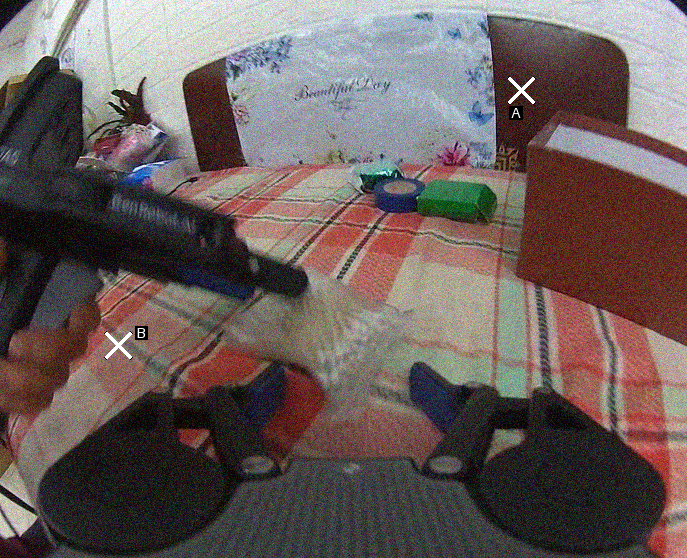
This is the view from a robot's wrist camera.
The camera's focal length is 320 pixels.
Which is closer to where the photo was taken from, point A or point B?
Point B
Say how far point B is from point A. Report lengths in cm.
Around 53.5 cm
